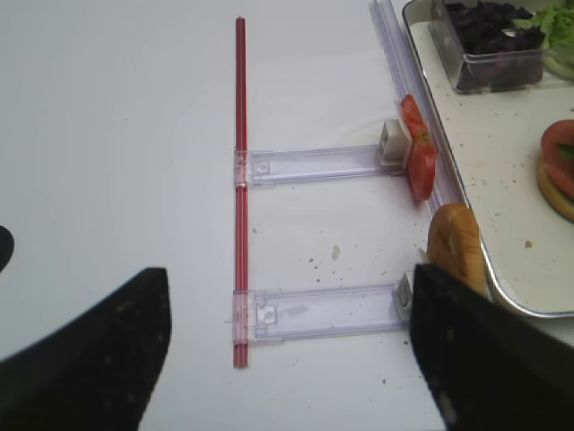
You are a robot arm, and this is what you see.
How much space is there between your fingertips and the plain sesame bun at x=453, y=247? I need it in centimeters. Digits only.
16.0
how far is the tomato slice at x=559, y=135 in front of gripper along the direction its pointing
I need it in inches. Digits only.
8.5
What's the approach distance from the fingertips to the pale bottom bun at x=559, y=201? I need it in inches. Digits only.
7.6
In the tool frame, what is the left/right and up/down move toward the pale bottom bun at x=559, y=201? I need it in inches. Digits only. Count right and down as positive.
(7.8, 2.0)
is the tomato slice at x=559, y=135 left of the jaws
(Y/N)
N.
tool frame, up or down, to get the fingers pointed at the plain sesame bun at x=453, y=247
down
